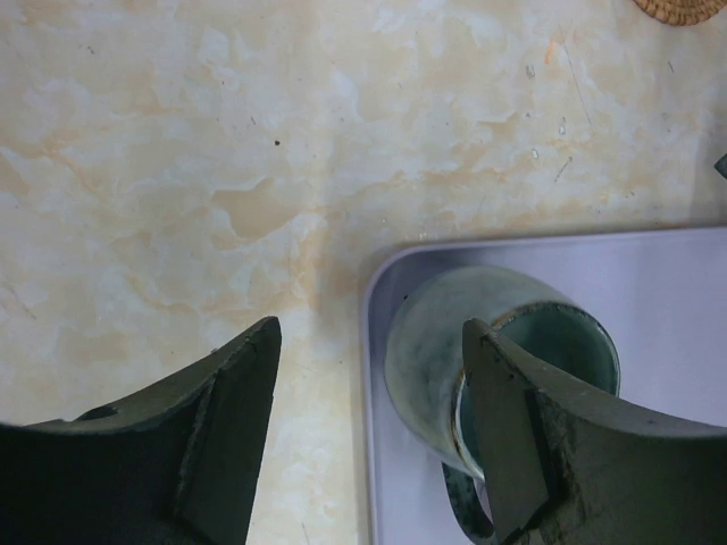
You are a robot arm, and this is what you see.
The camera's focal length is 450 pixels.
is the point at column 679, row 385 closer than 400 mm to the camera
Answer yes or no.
yes
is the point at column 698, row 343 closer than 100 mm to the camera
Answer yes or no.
no
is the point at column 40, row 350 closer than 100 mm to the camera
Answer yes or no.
no
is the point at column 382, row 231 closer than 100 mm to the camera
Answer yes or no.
no
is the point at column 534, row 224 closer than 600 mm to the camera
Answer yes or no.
yes
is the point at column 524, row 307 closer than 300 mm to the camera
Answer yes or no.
yes
